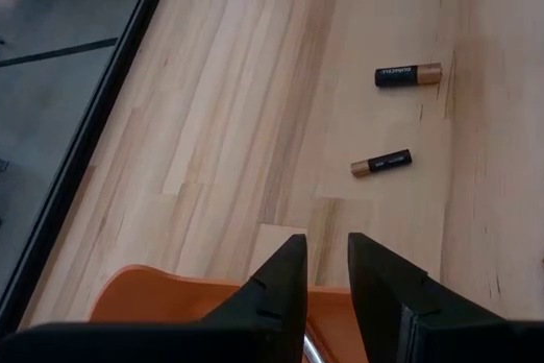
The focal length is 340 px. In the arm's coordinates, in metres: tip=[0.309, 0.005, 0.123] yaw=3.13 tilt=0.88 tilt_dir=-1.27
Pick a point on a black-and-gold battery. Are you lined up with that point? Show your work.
Black-and-gold battery: at (413, 74)
Where the gripper would land if lowered straight down: (378, 306)
Offset right in the picture ≈ 0.048 m
Offset up in the picture ≈ 0.162 m
Picture right, in the arm's axes = (cos(yaw), sin(yaw)) = (cos(3.13), sin(3.13)) = (-1.000, 0.012)
Picture up, in the arm's axes = (-sin(yaw), cos(yaw)) = (-0.012, -1.000)
Move = offset right · picture right + offset up · picture up = 0.048 · (-1.000, 0.012) + 0.162 · (-0.012, -1.000) = (-0.050, -0.161) m
Goal = tip + move = (0.309, 0.005) + (-0.050, -0.161) = (0.259, -0.156) m
Distance to move = √((-0.050)² + (-0.161)²) = 0.169 m
Lined up (within 0.02 m)? 0.169 ≥ 0.02, so no
